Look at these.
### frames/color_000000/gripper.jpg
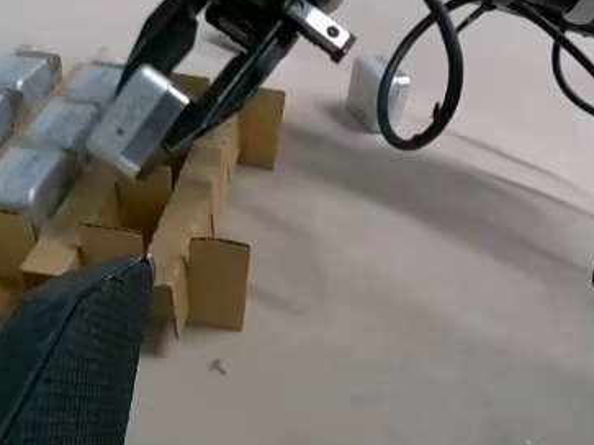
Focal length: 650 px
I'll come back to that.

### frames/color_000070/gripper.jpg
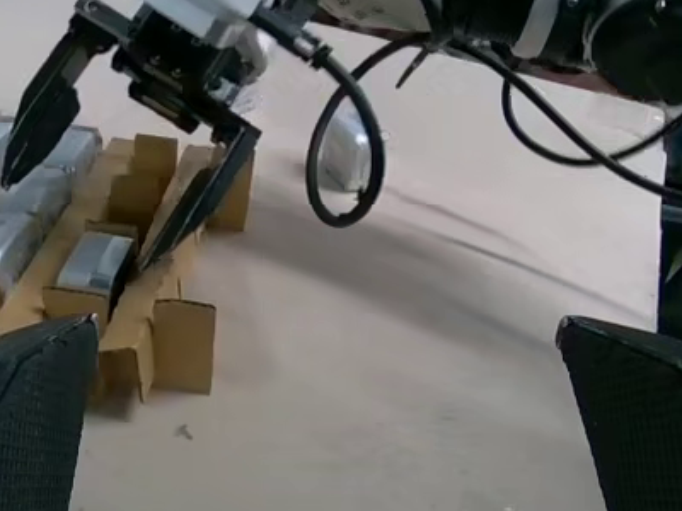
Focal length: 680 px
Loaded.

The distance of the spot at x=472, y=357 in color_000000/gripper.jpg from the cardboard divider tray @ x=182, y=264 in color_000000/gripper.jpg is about 13.6 cm.
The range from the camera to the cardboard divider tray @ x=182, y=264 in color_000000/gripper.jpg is 25.1 cm.
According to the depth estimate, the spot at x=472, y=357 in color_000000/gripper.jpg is 28.7 cm from the camera.
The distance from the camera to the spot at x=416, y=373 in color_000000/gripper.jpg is 27.6 cm.
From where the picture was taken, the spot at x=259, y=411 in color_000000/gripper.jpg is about 25.0 cm away.
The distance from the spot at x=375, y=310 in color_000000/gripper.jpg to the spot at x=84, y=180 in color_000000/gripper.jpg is 14.6 cm.
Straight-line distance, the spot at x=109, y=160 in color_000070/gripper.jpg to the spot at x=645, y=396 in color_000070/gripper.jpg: 32.6 cm.
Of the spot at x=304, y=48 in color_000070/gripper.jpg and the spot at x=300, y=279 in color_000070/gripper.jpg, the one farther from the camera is the spot at x=300, y=279 in color_000070/gripper.jpg.
